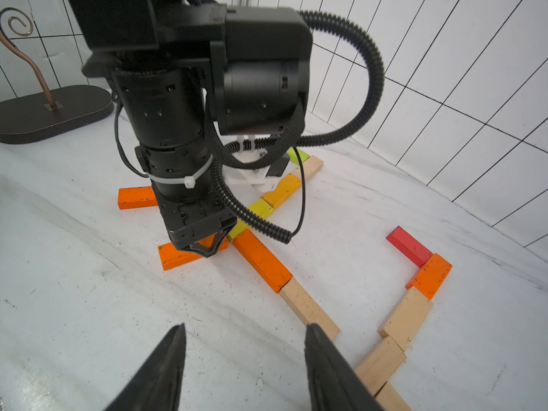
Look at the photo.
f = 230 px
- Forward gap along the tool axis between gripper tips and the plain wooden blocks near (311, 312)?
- Close to 132 mm.
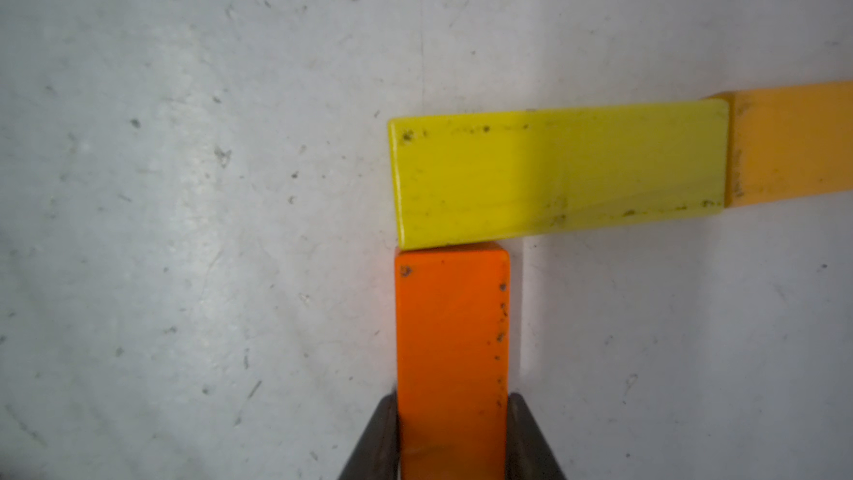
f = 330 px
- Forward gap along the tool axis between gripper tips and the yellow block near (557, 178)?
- Close to 14 mm.
